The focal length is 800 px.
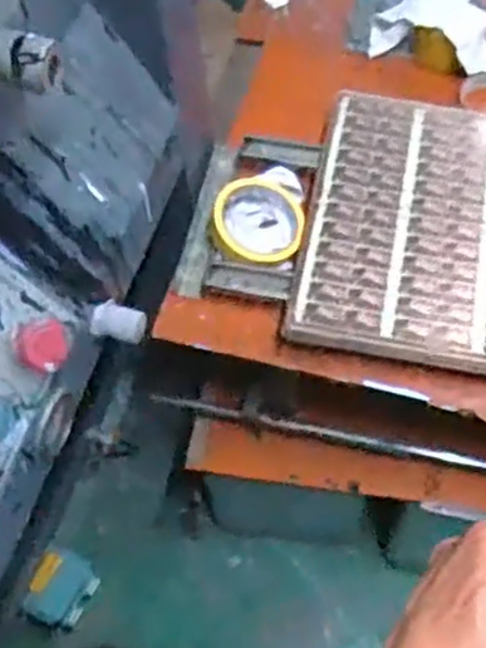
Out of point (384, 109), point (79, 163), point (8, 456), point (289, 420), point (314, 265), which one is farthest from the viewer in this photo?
point (289, 420)

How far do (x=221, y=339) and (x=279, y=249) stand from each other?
118 millimetres

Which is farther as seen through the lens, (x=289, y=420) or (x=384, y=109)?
(x=289, y=420)

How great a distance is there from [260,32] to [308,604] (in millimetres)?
861

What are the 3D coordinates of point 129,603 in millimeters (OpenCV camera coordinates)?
(-173, 432, 1248)

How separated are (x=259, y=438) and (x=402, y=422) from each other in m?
0.180

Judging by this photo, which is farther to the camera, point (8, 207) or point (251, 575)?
point (251, 575)

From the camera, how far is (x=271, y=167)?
0.864 meters

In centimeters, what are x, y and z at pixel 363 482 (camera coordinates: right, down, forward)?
(15.1, 19.9, 98.7)

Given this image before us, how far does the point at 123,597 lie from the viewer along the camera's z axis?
4.108 ft

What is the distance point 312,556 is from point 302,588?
5.2 centimetres

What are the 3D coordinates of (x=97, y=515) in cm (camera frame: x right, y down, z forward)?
(-22.5, 29.8, 126.4)

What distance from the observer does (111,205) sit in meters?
0.694

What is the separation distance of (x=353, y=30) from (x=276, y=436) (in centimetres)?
51.6

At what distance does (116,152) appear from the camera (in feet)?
2.306

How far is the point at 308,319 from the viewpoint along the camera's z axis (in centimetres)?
74.2

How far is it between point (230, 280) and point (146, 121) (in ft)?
0.573

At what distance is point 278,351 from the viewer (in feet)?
2.562

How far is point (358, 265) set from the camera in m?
0.769

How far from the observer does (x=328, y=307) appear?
747 mm

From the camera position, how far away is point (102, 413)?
4.254 ft

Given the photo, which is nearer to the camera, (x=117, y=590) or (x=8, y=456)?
(x=8, y=456)

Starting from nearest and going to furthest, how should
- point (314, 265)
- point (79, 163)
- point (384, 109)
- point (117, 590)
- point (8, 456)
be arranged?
point (8, 456) → point (79, 163) → point (314, 265) → point (384, 109) → point (117, 590)
